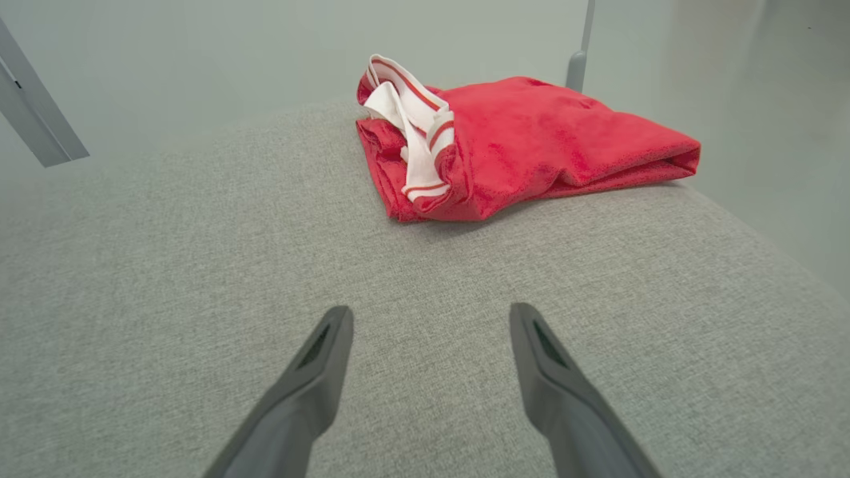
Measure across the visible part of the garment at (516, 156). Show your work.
Real span ≈ 21.7 cm
Endpoints: (359, 133), (667, 179)
Span in the image = sqrt((667 - 359)^2 + (179 - 133)^2) = 311 px
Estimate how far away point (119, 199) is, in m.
0.273
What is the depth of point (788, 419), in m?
0.151
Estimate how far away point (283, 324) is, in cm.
18.6
